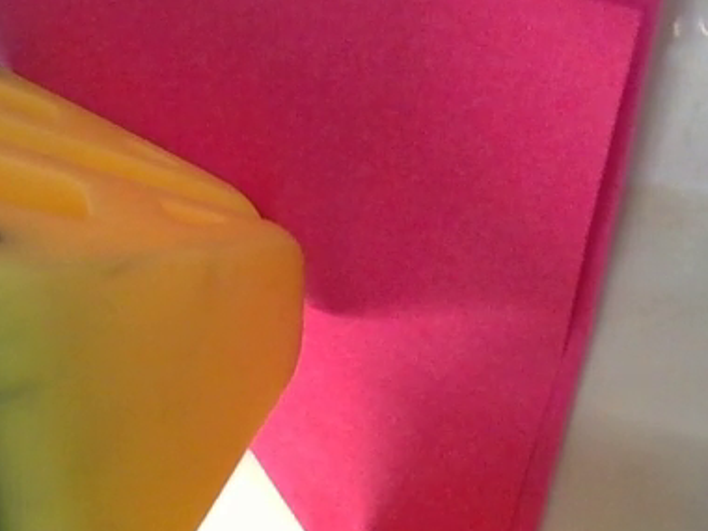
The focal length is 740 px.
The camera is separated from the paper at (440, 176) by 6.6 centimetres.
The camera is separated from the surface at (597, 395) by 6.6 centimetres.
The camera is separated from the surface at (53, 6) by 7.9 centimetres.
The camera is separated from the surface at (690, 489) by 6.4 centimetres.
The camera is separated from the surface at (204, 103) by 7.6 centimetres.
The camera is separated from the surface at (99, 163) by 6.9 centimetres.
